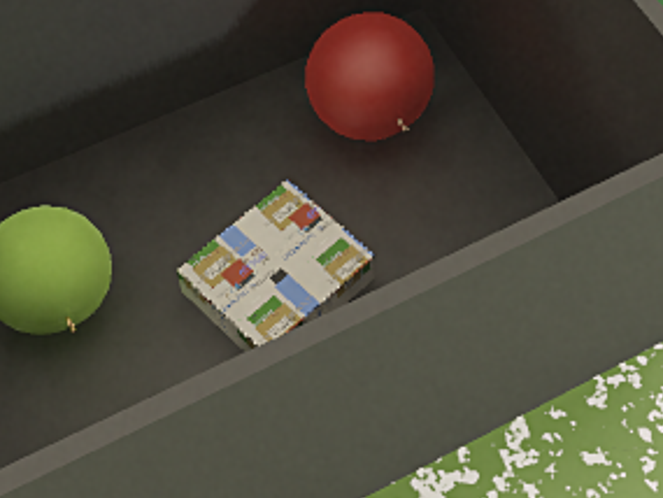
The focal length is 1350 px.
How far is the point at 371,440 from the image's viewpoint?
69.1 cm

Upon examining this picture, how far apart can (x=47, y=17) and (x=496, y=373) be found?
320 millimetres

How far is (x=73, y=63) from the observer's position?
2.641ft

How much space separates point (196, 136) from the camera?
34.62 inches

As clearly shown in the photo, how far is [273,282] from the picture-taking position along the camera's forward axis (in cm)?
78.9

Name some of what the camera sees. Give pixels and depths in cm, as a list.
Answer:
- box (275,268): 79.3 cm

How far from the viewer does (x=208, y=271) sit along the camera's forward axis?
794 mm

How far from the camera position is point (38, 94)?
81.2cm

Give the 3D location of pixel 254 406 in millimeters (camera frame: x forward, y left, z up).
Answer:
(585, 33, -67)

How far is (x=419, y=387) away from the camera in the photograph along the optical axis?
2.179ft

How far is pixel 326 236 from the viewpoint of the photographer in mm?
803

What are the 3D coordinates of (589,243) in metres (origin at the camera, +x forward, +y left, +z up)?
(0.622, -0.120, 0.003)
